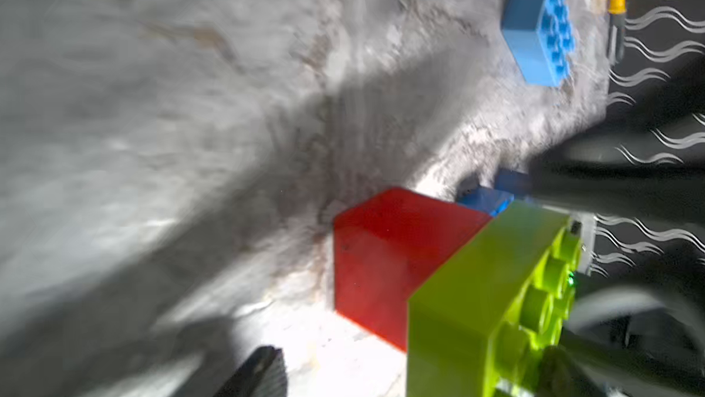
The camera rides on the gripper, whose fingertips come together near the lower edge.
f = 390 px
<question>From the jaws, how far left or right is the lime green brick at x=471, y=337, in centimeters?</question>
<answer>right by 1.2</answer>
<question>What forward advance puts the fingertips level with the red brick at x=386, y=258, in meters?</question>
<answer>0.022</answer>
